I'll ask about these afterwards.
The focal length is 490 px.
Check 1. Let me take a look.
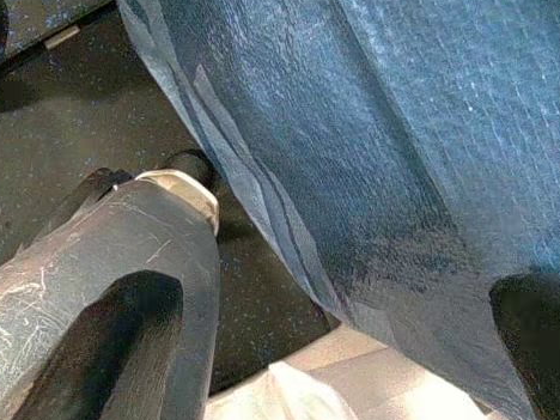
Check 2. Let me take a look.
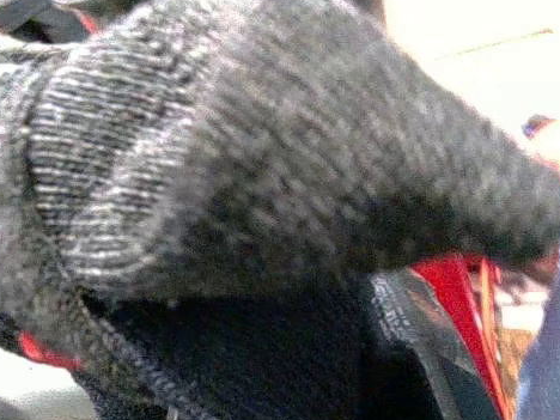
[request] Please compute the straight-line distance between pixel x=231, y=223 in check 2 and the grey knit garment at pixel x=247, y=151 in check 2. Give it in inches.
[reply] 0.4
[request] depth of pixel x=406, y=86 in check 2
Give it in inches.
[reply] 2.6
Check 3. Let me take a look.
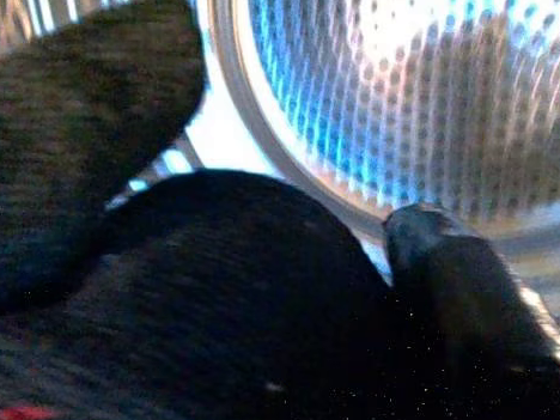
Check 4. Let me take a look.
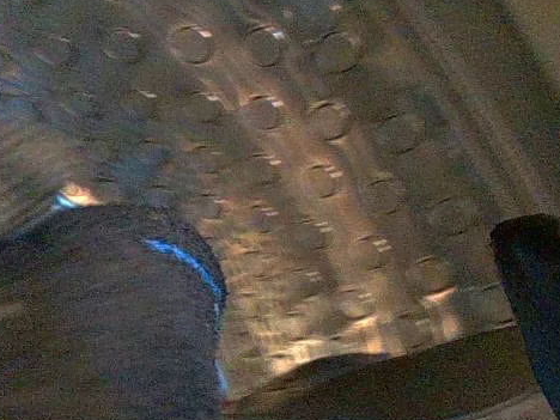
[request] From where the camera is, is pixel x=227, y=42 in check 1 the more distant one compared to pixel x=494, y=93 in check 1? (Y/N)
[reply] Y
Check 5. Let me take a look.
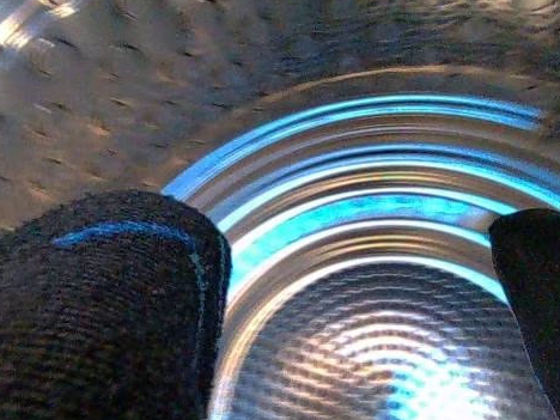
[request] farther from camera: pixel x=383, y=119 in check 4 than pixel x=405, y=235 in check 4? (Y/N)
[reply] N
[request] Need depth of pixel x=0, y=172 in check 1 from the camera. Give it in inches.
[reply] 22.9
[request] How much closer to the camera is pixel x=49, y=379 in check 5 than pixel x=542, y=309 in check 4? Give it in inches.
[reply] 1.1
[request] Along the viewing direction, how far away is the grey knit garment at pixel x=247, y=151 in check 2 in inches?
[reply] 2.6
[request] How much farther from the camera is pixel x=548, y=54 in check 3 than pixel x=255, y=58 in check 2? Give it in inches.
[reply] 10.8
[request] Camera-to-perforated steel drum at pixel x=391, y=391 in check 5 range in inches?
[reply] 16.6
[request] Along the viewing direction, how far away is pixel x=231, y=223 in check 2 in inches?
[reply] 2.6
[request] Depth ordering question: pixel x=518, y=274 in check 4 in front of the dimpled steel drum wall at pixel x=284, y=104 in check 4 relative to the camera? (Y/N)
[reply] Y
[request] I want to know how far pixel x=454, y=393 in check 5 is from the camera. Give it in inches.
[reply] 16.2
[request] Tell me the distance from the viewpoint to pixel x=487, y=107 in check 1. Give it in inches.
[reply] 3.4
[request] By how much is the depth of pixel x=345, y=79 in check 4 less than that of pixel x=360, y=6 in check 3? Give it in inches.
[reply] 5.1
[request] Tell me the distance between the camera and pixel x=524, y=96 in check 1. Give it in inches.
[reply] 3.1
